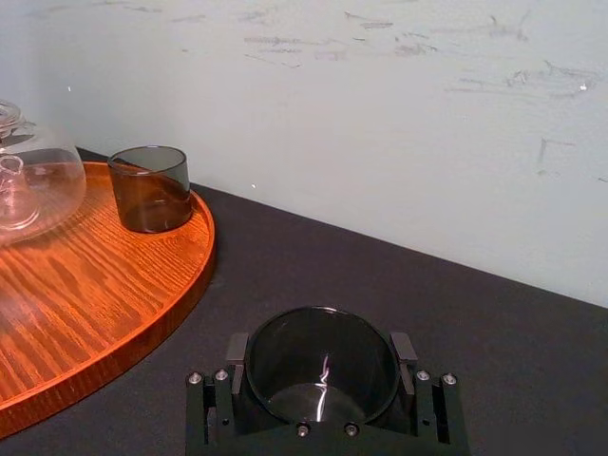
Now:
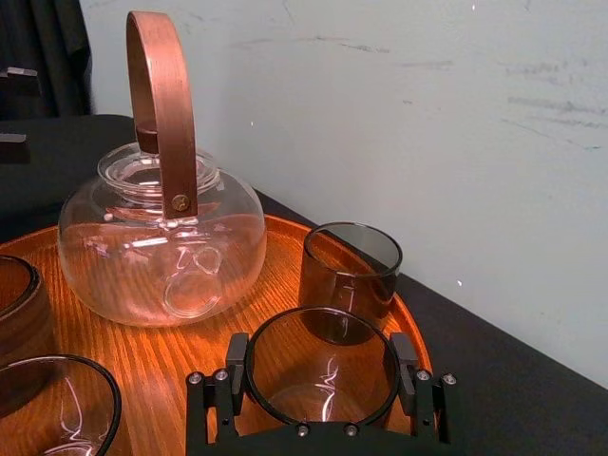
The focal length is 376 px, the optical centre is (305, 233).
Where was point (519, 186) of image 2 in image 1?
[266, 102]
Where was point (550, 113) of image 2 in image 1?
[269, 46]
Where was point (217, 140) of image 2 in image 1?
[38, 111]
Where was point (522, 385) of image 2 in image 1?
[288, 235]
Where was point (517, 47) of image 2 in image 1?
[239, 0]
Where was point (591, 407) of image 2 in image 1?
[329, 237]
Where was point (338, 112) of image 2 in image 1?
[137, 66]
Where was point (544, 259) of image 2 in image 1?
[293, 151]
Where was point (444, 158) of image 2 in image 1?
[218, 90]
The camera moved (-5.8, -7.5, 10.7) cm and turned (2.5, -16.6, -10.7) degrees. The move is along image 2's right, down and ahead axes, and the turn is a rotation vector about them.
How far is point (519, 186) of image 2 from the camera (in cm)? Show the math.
Match in image 1: (266, 102)
Lens distortion: small
Without the rotation = (266, 102) rotated by (-2.5, 16.6, 10.7) degrees = (399, 123)
Parallax in x = 399 − 519 = -120 px
Pixels from centre = 399 − 305 = 94 px
Depth = (focal length × move right − pixels from centre × move ahead) / parallax = (376 × (-5.8) − 94 × 10.7) / (-120) = (-2180.8 − 1005.8) / (-120) = -3186.6 / (-120) = 26.6 cm
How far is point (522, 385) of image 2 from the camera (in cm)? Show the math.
Match in image 1: (288, 235)
Lens distortion: small
Without the rotation = (288, 235) rotated by (-2.5, 16.6, 10.7) degrees = (397, 259)
Parallax in y = 259 − 385 = -126 px
Pixels from centre = 259 − 233 = 26 px
Depth = (focal length × move down − pixels from centre × move ahead) / parallax = (376 × (-7.5) − 26 × 10.7) / (-126) = (-2820 − 278.2) / (-126) = -3098.2 / (-126) = 24.6 cm
